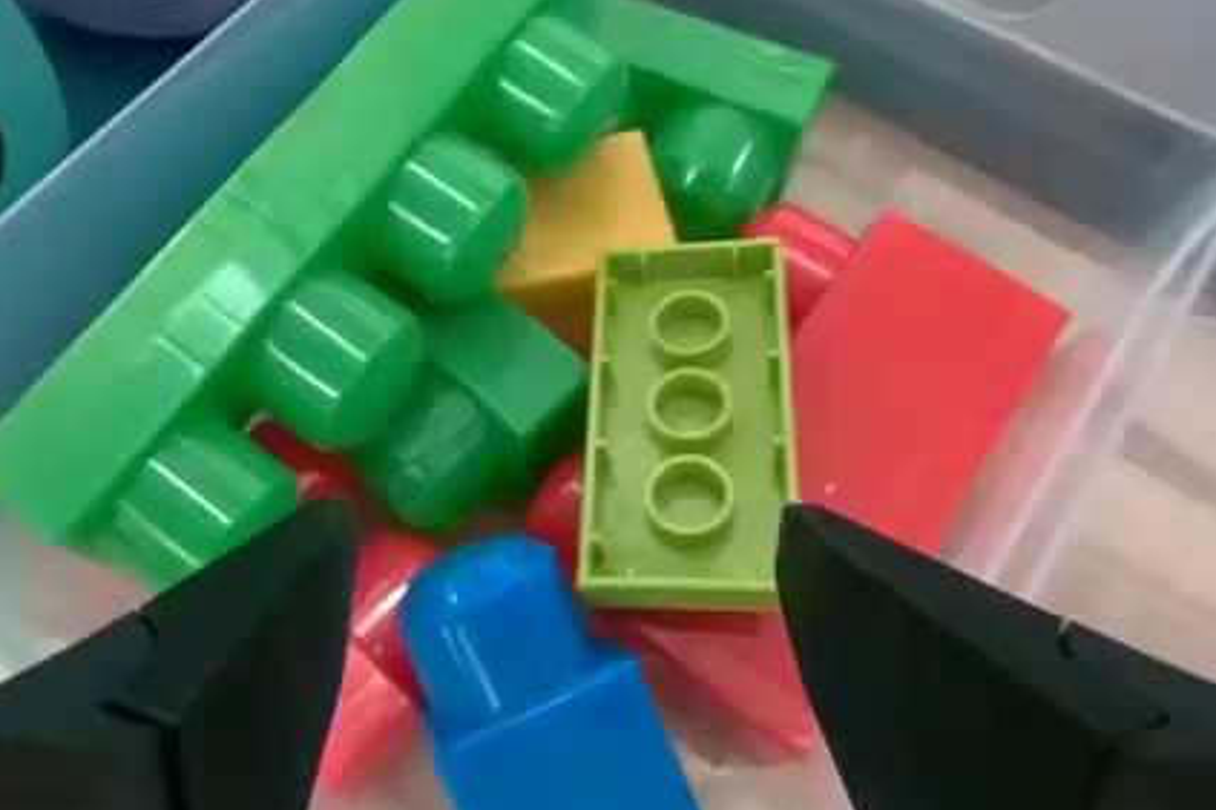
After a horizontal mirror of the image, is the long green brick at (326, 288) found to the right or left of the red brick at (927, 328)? right
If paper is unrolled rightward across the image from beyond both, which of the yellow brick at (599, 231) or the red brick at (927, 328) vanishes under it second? the red brick
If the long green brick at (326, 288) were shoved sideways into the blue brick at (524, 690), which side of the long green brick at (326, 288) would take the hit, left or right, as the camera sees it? right
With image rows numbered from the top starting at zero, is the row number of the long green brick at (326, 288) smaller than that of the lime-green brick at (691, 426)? yes
